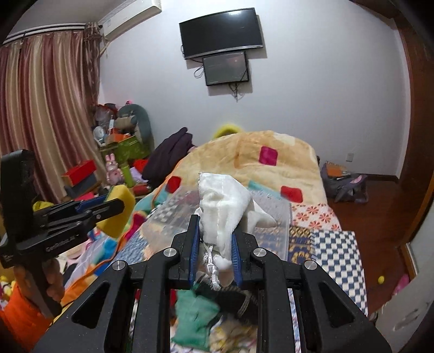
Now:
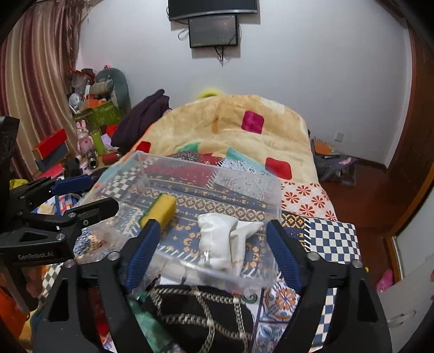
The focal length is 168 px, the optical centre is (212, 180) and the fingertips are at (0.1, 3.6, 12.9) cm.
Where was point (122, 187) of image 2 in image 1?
[167, 214]
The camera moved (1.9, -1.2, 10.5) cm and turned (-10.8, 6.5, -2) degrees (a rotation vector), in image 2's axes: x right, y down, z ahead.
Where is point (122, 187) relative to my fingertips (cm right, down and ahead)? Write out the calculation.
In image 1: (167, 214)
Lens distortion: too large to triangulate
Estimated depth: about 26.3 cm
Right of the camera: about -15.5 cm
Down from the camera: about 1.3 cm
Offset = (right, down, depth) - fingertips = (-15.5, 1.3, 26.3) - (0.1, 3.6, 12.9) = (-15.6, -2.3, 13.4) cm
Between the fingers? no
